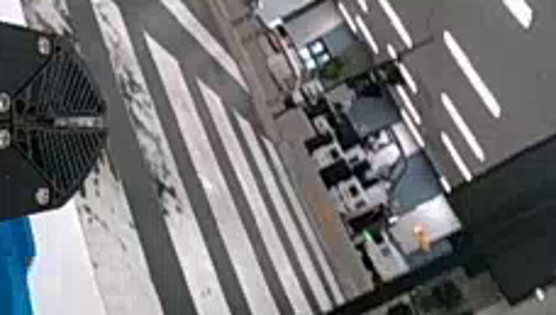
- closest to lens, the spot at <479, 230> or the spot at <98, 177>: the spot at <479, 230>
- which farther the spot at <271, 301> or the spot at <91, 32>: the spot at <271, 301>
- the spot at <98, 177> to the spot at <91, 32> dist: 1.1 metres
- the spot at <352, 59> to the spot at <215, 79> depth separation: 2.7 metres
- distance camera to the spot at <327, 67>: 8.3 metres
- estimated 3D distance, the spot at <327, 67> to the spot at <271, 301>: 5.4 metres
